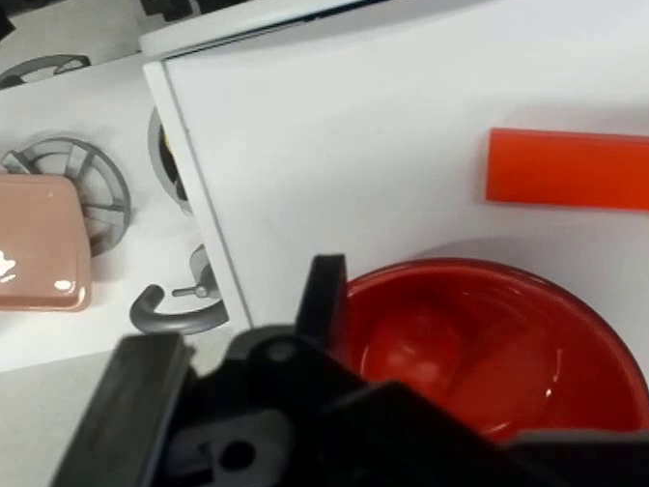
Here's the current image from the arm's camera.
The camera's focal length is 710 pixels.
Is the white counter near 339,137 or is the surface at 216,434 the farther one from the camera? white counter near 339,137
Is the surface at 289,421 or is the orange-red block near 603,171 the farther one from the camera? orange-red block near 603,171
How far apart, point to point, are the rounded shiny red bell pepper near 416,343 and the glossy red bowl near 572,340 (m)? 0.064
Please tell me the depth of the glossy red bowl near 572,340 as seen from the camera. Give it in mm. 283
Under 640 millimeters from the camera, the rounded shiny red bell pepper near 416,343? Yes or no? yes
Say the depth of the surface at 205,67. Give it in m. 0.311
